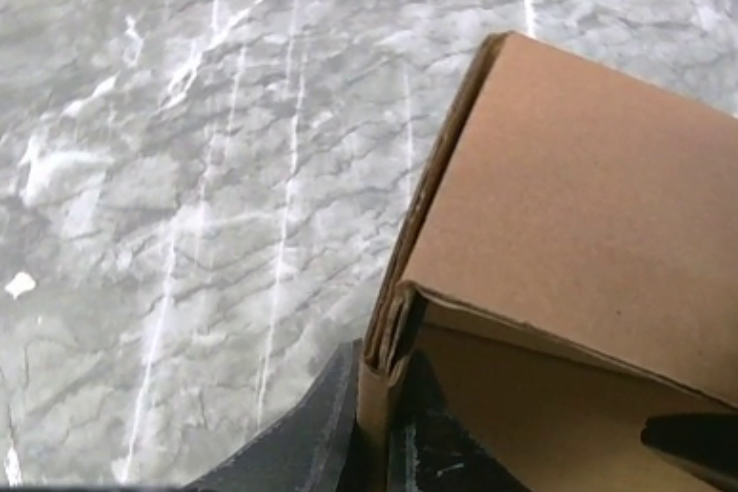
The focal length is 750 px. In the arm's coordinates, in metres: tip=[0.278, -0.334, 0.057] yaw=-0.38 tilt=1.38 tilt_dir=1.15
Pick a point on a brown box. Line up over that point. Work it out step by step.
Brown box: pixel (622, 254)
Going straight down, the gripper lands at: (385, 366)
Offset right in the image: about 0.022 m
Offset up in the image: about -0.006 m (measured parallel to the ground, though from here the point appears above the landing spot)
Image right, in the arm's axes = (cos(yaw), sin(yaw)) = (cos(-0.38), sin(-0.38)) = (0.929, -0.371)
Image up, in the arm's axes = (-sin(yaw), cos(yaw)) = (0.371, 0.929)
Move = offset right * image right + offset up * image up = 0.022 * (0.929, -0.371) + (-0.006) * (0.371, 0.929) = (0.018, -0.014) m
Goal = tip + move = (0.278, -0.334) + (0.018, -0.014) = (0.296, -0.348) m
Length of the move = sqrt(0.018^2 + (-0.014)^2) = 0.023 m
Lined up before the move (within 0.02 m)? 0.023 >= 0.02, so no
